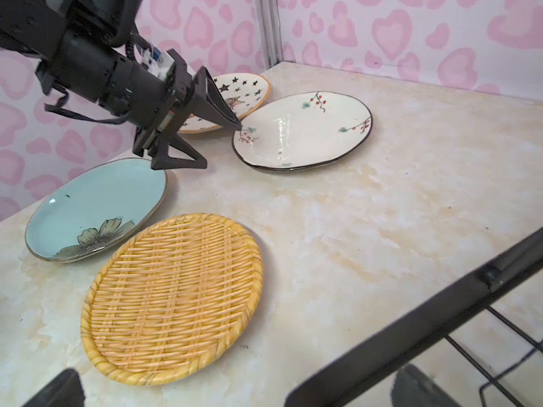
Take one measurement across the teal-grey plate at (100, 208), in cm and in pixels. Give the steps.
Real size: about 19.6 cm
Edge pixels: (26, 243), (166, 176)
Size in pixels = sqrt((166 - 26)^2 + (243 - 176)^2) = 155 px
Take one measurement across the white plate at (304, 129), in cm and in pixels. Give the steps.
Real size: about 19.7 cm
Edge pixels: (232, 144), (371, 117)
Size in pixels = sqrt((371 - 232)^2 + (144 - 117)^2) = 142 px
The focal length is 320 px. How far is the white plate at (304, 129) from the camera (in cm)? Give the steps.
Distance = focal length * real size / size in pixels = 320 * 19.7 / 142 = 44.4 cm
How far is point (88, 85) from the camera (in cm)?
31.2
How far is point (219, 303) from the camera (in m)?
0.287
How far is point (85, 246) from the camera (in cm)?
39.9
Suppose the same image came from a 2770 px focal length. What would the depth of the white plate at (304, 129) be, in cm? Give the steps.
Distance = focal length * real size / size in pixels = 2770 * 19.7 / 142 = 384.3 cm
